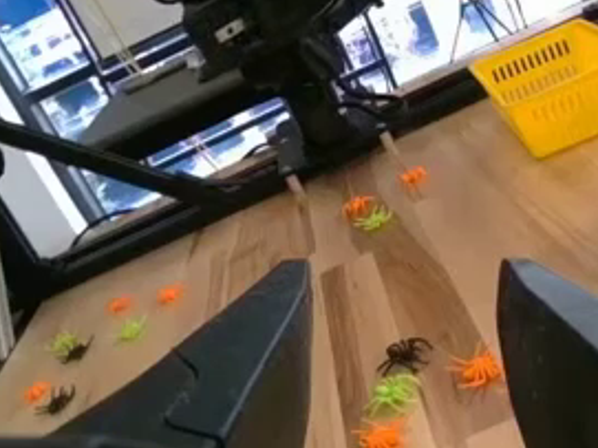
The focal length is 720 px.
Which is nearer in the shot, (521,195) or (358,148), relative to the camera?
(521,195)

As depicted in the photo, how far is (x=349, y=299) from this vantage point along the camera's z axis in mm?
511

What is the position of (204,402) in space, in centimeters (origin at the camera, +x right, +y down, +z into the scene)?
(-0.8, 1.6, 6.6)

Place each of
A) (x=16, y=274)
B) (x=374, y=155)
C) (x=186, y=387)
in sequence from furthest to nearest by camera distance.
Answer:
(x=16, y=274) > (x=374, y=155) > (x=186, y=387)

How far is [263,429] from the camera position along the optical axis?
2.85 inches

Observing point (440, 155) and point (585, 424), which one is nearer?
point (585, 424)

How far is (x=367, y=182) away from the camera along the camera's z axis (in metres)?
0.689

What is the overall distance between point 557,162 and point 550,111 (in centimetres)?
4.0

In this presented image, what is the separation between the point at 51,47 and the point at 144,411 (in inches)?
137.26

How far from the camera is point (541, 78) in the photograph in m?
0.657

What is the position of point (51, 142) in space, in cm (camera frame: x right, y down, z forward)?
(-25.2, -8.5, 75.1)

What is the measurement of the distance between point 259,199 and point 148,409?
2.354ft

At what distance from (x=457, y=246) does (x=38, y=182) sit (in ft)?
8.015

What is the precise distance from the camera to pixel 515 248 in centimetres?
46.8

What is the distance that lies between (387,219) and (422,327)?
0.167 meters

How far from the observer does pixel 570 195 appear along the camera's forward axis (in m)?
0.492

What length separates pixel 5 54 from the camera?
3251mm

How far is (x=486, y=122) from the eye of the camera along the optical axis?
684 millimetres

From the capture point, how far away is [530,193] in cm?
52.0

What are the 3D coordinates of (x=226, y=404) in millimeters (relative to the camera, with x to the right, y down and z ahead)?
(-6, 16, 65)

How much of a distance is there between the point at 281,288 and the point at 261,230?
60.9 cm

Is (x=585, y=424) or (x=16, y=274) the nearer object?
(x=585, y=424)

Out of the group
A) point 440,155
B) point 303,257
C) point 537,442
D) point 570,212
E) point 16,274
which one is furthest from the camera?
point 16,274
